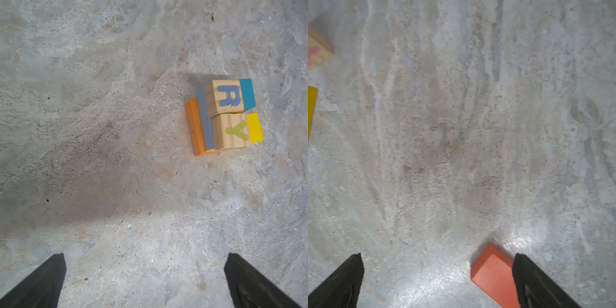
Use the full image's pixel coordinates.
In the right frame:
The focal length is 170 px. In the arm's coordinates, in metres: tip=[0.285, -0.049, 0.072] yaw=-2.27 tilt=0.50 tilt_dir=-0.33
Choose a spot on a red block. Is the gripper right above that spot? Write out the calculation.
Red block: pixel (492, 272)
Going straight down, the gripper lands at: (447, 226)
Offset right in the image ≈ 0.037 m
Offset up in the image ≈ -0.028 m
Image right, in the arm's axes = (cos(yaw), sin(yaw)) = (cos(-2.27), sin(-2.27)) = (-0.644, -0.765)
Image up, in the arm's axes = (-sin(yaw), cos(yaw)) = (0.765, -0.644)
Move = offset right · image right + offset up · image up = 0.037 · (-0.644, -0.765) + (-0.028) · (0.765, -0.644) = (-0.045, -0.010) m
Goal = tip + move = (0.285, -0.049) + (-0.045, -0.010) = (0.240, -0.059) m
Distance to move = √((-0.045)² + (-0.010)²) = 0.046 m
Lined up (within 0.02 m)? 0.046 ≥ 0.02, so no
